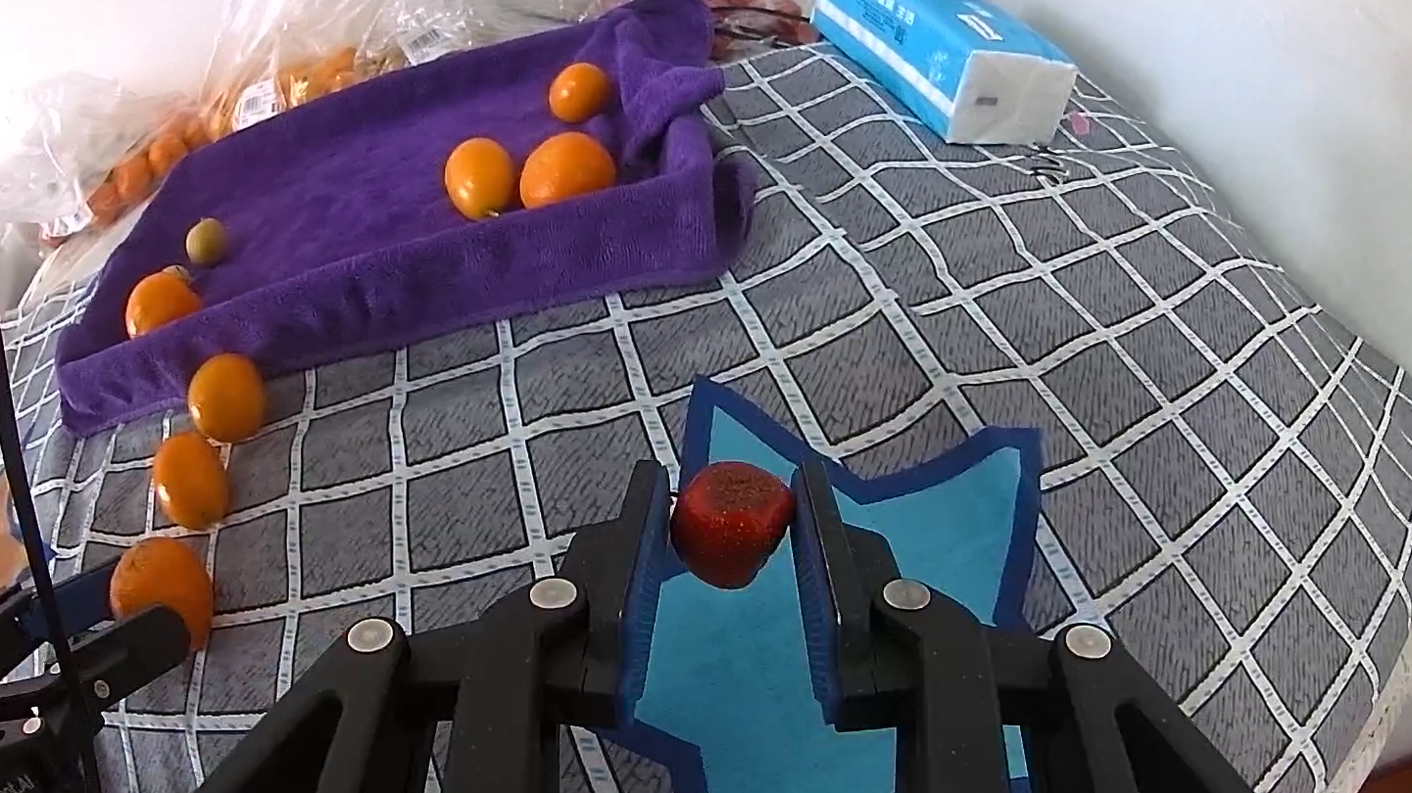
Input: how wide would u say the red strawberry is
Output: about 2 cm
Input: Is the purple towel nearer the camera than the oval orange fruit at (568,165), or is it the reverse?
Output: the purple towel
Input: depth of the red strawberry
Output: about 11 cm
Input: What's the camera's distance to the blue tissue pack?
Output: about 25 cm
